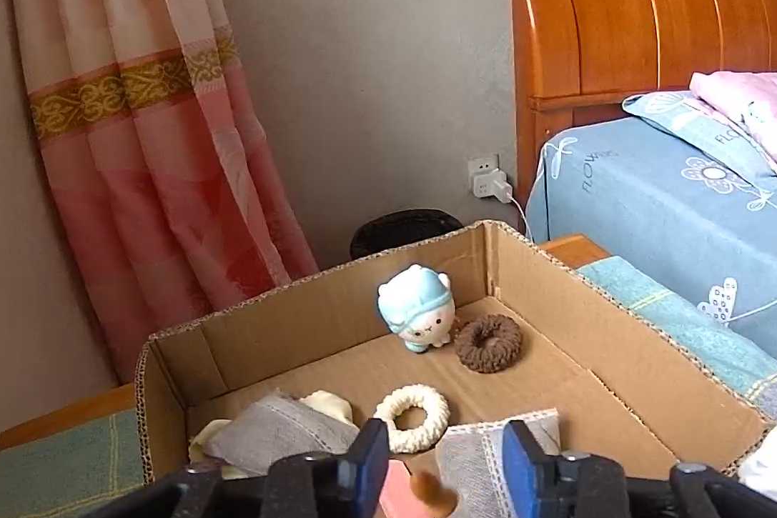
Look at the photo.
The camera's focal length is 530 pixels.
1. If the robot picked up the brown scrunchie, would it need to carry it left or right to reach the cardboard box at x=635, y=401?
Right.
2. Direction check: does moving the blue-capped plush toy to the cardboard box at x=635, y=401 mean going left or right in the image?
Right.
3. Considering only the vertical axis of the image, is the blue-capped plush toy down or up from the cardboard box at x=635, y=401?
Up.
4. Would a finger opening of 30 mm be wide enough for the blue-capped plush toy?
No.
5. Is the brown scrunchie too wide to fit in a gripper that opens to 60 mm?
No.
